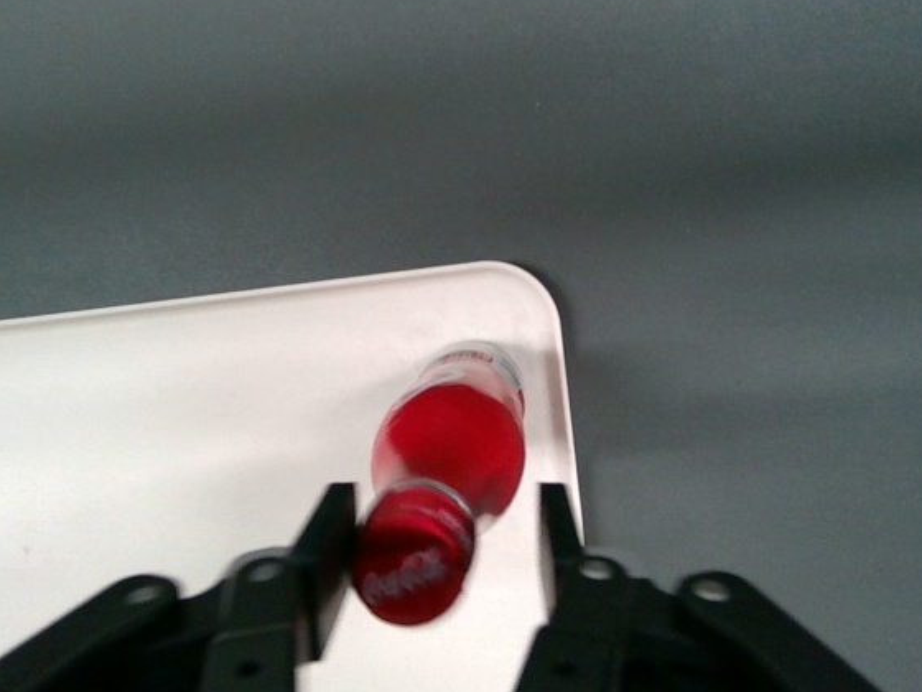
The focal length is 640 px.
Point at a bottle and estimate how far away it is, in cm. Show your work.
Position in the image: (450, 442)
Opposite edges: (372, 471), (513, 495)
Size in pixels = √((513 − 372)² + (495 − 471)²) = 143 px
True size ≈ 4.5 cm
Depth = focal length × true size / size in pixels = 640 × 4.5 / 143 = 20.1 cm
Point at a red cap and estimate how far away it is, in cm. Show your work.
Position in the image: (417, 533)
Opposite edges: (400, 624), (428, 485)
Size in pixels = √((428 − 400)² + (624 − 485)²) = 142 px
True size ≈ 2.9 cm
Depth = focal length × true size / size in pixels = 640 × 2.9 / 142 = 13.1 cm
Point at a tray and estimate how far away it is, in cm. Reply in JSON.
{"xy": [168, 437], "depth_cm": 33.3}
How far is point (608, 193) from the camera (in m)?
0.309
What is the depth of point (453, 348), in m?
0.318
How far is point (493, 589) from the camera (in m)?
0.325
